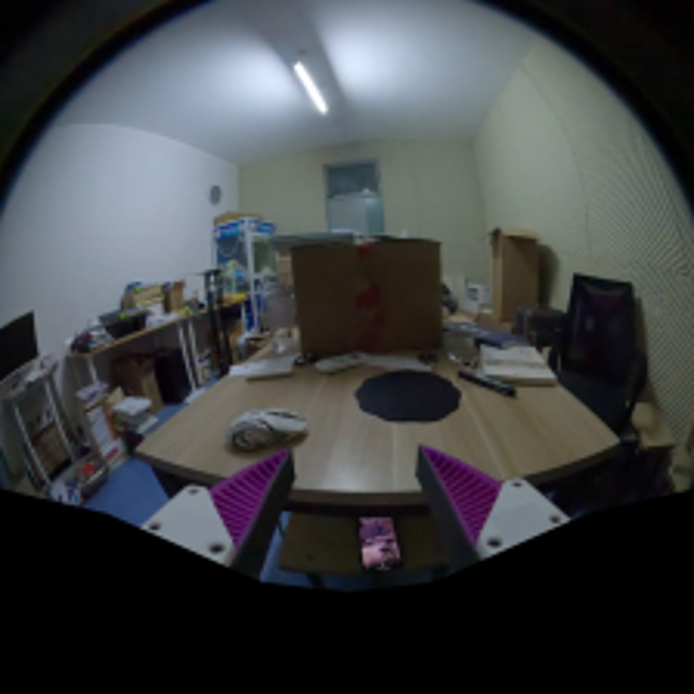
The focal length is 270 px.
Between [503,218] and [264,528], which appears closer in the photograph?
[264,528]

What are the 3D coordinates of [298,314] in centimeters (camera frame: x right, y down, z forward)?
(-13.4, -8.8, 74.1)

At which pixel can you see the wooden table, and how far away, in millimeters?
(342, 466), 320 millimeters

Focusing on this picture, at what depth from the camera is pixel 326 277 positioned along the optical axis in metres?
0.714

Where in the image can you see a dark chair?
(599,342)

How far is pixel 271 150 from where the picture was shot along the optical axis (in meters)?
3.376

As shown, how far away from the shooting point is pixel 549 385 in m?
0.448

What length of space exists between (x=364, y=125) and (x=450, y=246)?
87.97 inches

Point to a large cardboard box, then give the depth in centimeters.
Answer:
[367, 295], 72.6 centimeters

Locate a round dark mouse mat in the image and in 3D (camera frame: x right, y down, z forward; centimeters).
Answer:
(407, 395), at (11.3, 9.1, 49.7)

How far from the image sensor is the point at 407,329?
757 mm

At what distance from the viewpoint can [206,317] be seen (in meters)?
2.938

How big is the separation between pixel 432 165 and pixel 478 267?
5.773ft

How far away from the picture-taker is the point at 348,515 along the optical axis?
29.0cm

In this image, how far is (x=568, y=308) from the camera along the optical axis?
3.341 ft

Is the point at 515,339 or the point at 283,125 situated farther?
the point at 283,125

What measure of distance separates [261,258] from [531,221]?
11.637ft

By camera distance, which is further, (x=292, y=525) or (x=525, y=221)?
(x=525, y=221)

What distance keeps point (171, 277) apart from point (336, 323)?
283.4 centimetres

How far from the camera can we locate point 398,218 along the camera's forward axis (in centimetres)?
367.5

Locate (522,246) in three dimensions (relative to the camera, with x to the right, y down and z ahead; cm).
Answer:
(146.5, -83.9, 180.9)
